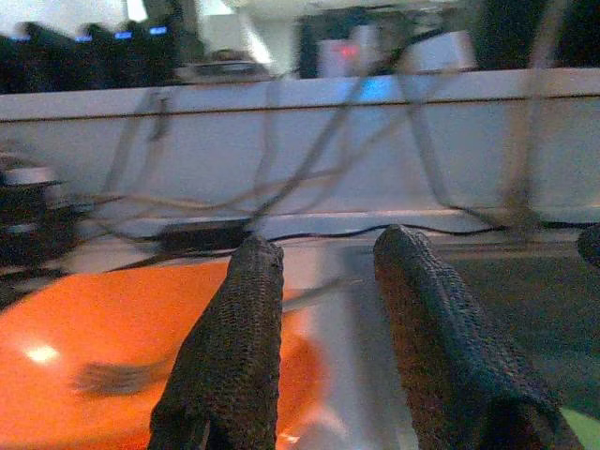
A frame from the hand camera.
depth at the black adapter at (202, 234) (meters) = 0.52
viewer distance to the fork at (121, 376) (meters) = 0.25
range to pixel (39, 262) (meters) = 0.49
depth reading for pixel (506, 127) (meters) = 0.51
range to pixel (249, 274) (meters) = 0.08
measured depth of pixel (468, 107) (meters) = 0.51
